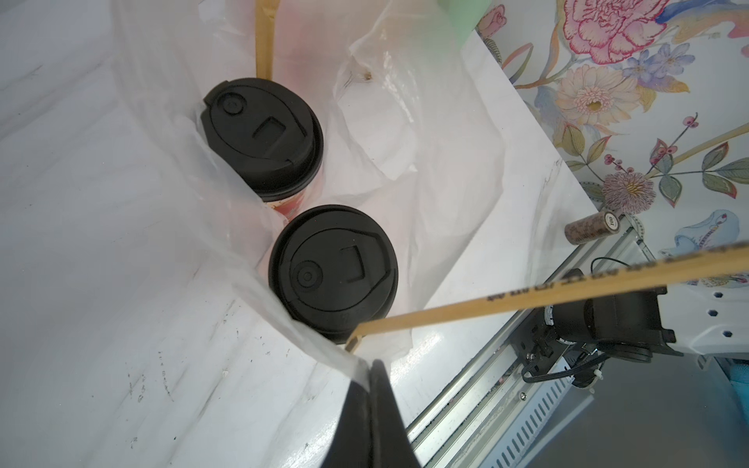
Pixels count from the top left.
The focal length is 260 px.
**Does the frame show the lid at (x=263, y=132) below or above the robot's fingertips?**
Above.

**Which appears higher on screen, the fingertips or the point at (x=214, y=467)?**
The fingertips.

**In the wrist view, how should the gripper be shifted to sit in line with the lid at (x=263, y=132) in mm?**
70 millimeters to the left; 63 millimeters up.

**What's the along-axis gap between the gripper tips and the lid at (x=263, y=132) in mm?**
119 millimeters.

